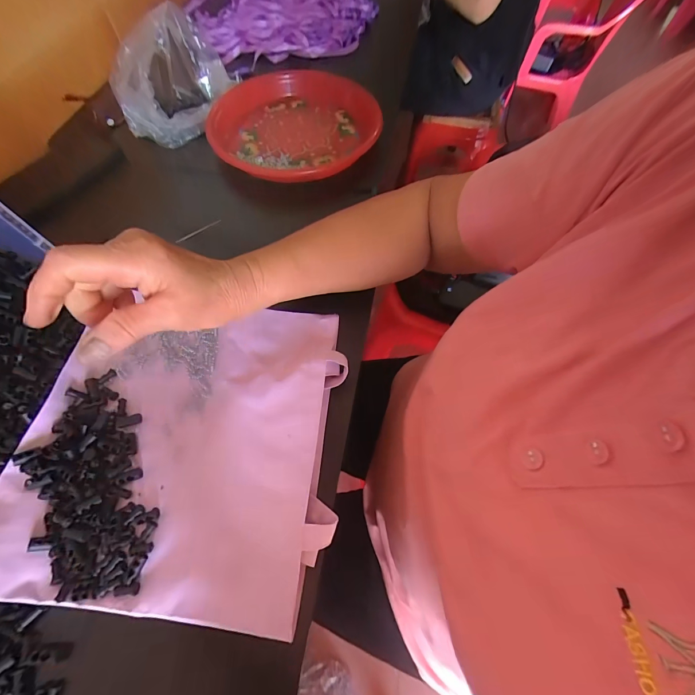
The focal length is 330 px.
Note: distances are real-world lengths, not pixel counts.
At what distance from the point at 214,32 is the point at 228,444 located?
2.375ft

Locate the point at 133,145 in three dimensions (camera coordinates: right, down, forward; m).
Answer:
(-0.299, -0.282, 0.458)

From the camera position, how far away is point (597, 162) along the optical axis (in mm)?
201

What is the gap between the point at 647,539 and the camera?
14.9 cm

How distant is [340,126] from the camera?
1.577ft

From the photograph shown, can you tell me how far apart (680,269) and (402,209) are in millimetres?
224

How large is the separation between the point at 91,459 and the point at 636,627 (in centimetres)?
35.0

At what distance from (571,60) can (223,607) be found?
222.4 centimetres

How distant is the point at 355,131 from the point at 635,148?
410 mm

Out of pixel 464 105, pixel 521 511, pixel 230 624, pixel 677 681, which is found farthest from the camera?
pixel 464 105

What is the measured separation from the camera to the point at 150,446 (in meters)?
0.285

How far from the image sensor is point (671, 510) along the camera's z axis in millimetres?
144

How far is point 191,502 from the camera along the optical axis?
0.260 meters

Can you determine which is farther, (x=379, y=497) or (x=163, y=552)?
(x=379, y=497)

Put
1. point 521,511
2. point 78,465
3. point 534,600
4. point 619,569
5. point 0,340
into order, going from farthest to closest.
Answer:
1. point 0,340
2. point 78,465
3. point 521,511
4. point 534,600
5. point 619,569

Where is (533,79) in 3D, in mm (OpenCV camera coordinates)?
(756, -1089, 1356)

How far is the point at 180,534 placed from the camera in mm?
252

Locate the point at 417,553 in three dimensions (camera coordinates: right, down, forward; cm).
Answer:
(5.7, 16.9, 27.6)

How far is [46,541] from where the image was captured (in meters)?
0.246

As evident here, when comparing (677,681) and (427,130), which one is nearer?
(677,681)

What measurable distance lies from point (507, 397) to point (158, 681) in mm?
336

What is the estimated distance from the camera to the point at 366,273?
33.4 centimetres

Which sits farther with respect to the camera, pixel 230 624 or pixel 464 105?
pixel 464 105
